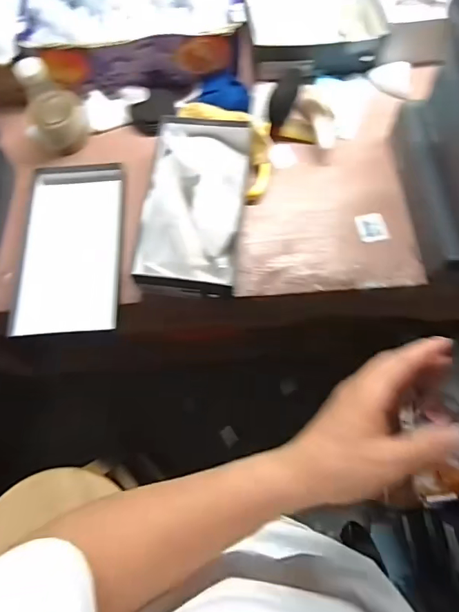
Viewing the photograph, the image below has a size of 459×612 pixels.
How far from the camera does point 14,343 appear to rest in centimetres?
137.7

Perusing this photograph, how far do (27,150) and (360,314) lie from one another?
2.446 feet

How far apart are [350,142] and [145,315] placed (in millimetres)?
557

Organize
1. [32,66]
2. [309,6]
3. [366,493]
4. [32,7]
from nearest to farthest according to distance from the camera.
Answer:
1. [366,493]
2. [32,66]
3. [32,7]
4. [309,6]

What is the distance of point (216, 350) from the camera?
99.9 cm

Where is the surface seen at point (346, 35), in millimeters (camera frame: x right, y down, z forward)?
(239, -550, 810)

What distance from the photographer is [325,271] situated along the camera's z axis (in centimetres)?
71.7

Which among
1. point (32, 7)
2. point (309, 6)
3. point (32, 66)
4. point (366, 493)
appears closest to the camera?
point (366, 493)

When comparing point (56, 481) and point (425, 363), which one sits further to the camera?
point (56, 481)

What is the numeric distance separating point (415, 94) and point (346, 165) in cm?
18.6

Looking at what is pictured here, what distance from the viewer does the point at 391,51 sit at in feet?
2.570

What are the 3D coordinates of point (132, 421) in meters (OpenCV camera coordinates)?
(-0.197, 0.219, 0.946)

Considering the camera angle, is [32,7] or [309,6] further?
[309,6]

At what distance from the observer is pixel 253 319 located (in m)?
0.998

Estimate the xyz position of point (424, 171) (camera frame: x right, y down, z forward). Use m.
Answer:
(0.317, -0.223, 0.691)

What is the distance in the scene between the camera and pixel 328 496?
350 mm

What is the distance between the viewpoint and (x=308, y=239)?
2.425 feet

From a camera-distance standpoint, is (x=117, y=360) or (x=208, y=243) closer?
(x=208, y=243)

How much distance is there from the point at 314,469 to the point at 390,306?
64.5 cm

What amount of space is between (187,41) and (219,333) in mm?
599

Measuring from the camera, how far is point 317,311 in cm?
98.1

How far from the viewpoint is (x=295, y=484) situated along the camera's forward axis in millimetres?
353

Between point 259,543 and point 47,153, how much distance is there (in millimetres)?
701
